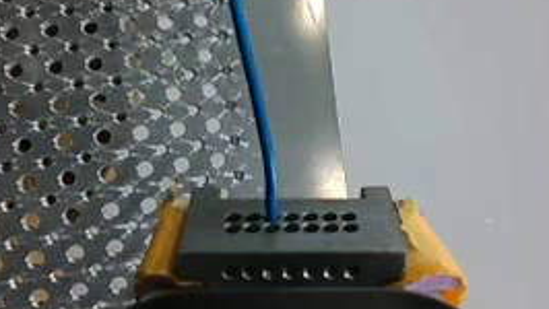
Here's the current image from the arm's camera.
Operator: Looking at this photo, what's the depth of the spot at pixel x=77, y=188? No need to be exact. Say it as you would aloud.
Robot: Thirty-three centimetres
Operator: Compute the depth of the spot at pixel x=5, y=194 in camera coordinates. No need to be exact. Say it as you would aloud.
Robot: Thirty-two centimetres
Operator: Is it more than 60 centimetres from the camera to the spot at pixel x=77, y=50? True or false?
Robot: False
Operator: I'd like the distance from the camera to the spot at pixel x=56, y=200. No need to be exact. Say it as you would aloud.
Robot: Thirty-three centimetres
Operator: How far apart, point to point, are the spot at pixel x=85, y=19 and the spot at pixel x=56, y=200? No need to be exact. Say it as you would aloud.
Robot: Ten centimetres
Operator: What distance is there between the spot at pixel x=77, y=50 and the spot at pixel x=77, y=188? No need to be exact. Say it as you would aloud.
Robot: Seven centimetres
